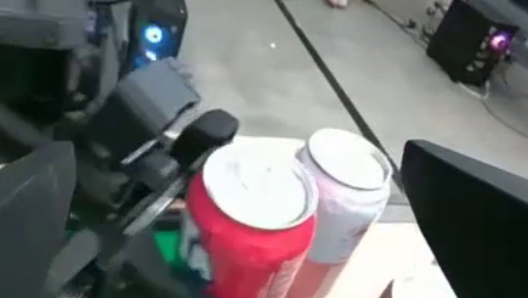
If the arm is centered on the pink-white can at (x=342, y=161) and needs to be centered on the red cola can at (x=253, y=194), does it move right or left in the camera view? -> left
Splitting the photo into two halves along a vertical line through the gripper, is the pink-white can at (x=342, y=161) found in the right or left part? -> right
